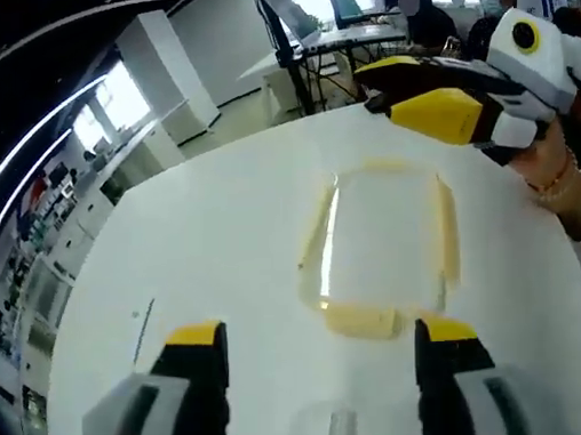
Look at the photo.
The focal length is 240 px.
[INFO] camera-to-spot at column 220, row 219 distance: 397 millimeters.
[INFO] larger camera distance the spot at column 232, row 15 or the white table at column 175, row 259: The spot at column 232, row 15.
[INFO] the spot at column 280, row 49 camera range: 554 millimeters.
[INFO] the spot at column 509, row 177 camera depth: 208 millimeters.
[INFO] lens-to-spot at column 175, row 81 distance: 3167 millimeters.
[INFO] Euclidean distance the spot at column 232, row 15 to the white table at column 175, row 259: 4673 millimeters.
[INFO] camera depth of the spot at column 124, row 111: 3927 millimeters.
